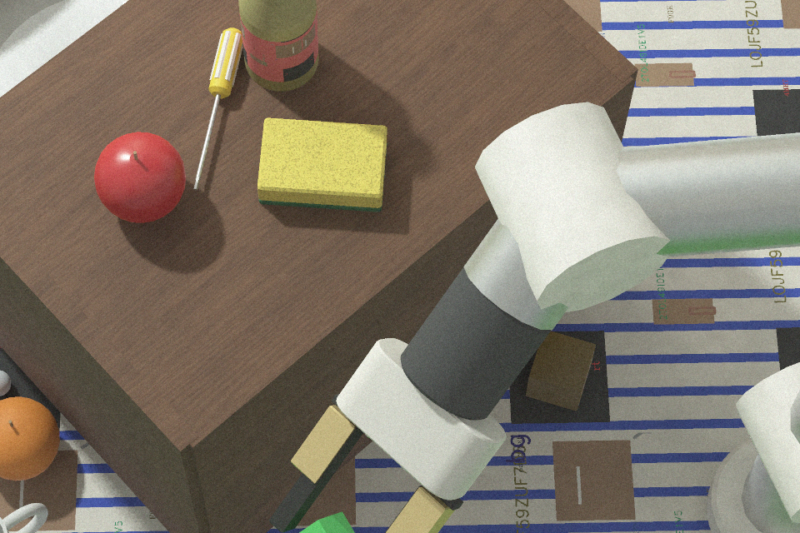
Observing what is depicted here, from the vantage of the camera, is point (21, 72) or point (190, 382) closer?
point (190, 382)

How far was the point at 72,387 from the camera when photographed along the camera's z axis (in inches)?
70.80

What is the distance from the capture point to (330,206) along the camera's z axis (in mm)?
1669

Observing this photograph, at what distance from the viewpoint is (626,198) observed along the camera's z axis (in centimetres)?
137.4

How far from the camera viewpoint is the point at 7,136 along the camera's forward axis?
1695 mm

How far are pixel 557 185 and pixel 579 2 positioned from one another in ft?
2.532

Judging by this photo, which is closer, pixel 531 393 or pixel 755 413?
pixel 755 413

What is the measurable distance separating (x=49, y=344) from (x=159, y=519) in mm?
227

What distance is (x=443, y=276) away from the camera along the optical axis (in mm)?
1736

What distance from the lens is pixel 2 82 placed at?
80.09 inches

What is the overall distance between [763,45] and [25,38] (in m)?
0.680

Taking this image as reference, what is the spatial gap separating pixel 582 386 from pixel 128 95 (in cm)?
47.2

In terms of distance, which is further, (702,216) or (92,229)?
(92,229)

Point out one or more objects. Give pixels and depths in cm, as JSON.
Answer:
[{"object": "block", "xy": [560, 371], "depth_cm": 191.5}, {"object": "screwdriver", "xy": [222, 81], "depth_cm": 169.6}]

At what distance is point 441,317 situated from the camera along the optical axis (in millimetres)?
1425

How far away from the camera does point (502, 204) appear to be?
1399 mm

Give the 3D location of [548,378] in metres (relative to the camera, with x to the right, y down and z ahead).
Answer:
(0.126, 0.095, 1.913)

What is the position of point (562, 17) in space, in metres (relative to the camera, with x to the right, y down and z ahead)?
(0.125, -0.192, 1.742)
